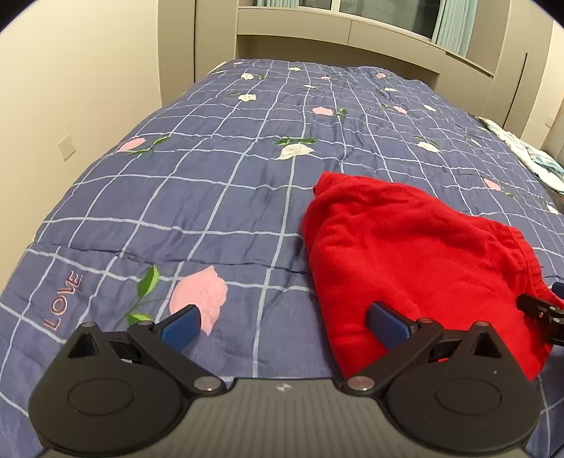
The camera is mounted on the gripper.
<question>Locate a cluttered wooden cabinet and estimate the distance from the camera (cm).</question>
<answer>I can't answer that: there isn't a cluttered wooden cabinet in the photo.</answer>
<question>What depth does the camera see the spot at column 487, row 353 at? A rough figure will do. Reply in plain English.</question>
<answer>The depth at the spot at column 487, row 353 is 7 cm.</answer>
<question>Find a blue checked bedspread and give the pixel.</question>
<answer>column 212, row 183</answer>
